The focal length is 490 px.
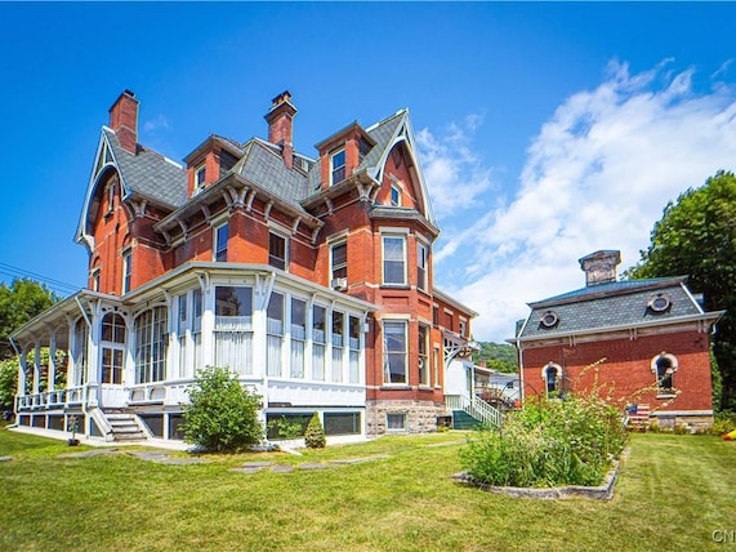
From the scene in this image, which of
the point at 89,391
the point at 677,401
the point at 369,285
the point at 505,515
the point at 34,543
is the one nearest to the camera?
the point at 34,543

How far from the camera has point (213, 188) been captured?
16.5 meters

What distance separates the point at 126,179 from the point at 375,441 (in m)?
14.0

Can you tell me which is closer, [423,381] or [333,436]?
[333,436]

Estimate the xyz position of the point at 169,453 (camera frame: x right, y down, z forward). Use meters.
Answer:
(-4.50, 4.01, 11.05)

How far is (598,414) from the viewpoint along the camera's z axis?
8.28 meters

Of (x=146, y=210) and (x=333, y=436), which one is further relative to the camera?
(x=146, y=210)

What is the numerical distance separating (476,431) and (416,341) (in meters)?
9.45

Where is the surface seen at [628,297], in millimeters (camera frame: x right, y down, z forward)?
(12067, 983, 23401)

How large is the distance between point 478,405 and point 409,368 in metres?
5.21

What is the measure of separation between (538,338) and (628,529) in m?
21.6

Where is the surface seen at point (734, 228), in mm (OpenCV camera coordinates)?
(19524, -2520, 27104)

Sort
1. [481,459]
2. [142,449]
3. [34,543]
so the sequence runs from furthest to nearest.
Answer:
[142,449]
[481,459]
[34,543]

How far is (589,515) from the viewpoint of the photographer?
5.52 metres

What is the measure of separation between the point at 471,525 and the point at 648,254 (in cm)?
3466

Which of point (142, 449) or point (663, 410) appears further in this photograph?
point (663, 410)

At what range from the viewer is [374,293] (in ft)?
58.7

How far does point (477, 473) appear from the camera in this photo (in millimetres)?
6879

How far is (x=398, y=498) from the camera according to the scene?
6.18m

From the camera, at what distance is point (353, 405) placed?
649 inches

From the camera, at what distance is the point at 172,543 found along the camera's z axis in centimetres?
449

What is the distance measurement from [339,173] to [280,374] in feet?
30.0

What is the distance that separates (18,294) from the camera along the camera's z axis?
3819 cm
